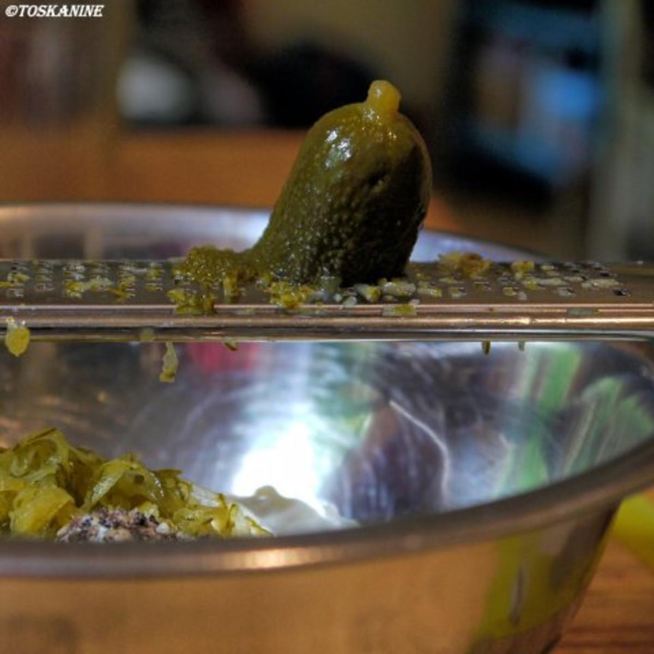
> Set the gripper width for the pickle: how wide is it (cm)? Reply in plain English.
Probably around 3.1 cm.
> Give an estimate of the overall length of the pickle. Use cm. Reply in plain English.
Maybe 4.6 cm.
